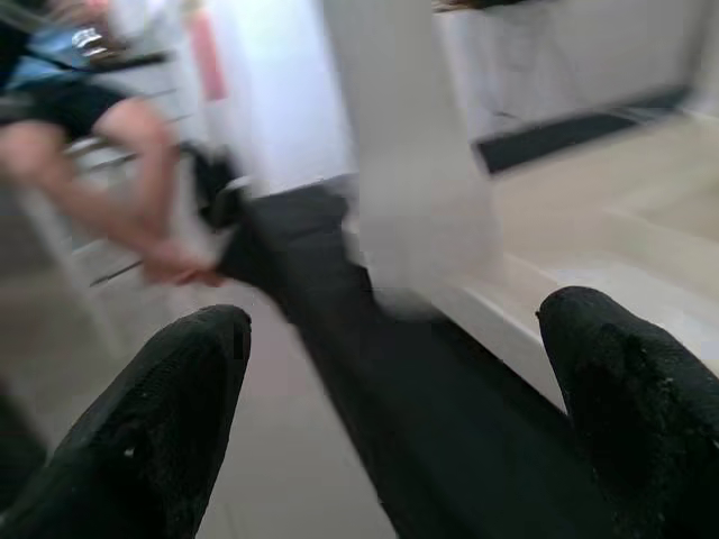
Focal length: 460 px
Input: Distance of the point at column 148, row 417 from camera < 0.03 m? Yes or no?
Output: No.
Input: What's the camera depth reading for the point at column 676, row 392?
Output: 0.061 m.
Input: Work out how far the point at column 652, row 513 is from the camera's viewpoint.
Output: 0.064 m.
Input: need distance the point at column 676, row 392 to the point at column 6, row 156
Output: 1.217 m.
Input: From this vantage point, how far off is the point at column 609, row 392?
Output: 0.073 m.
